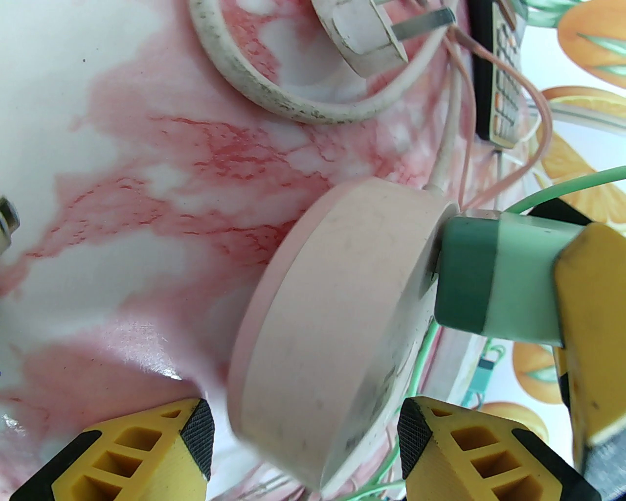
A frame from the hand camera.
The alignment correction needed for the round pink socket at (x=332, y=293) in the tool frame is 0.011m right and 0.045m up.
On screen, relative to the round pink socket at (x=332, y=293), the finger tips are lower.
